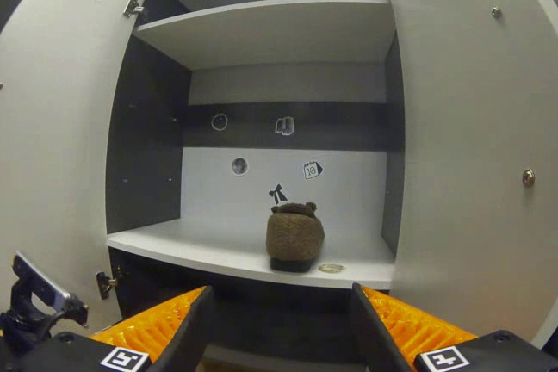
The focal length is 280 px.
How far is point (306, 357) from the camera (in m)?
0.366
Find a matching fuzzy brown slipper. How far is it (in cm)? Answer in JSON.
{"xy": [294, 238], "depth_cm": 35.7}
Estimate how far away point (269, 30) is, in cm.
48.0
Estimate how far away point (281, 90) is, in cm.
65.6
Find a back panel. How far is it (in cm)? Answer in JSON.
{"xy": [282, 173], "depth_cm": 66.1}
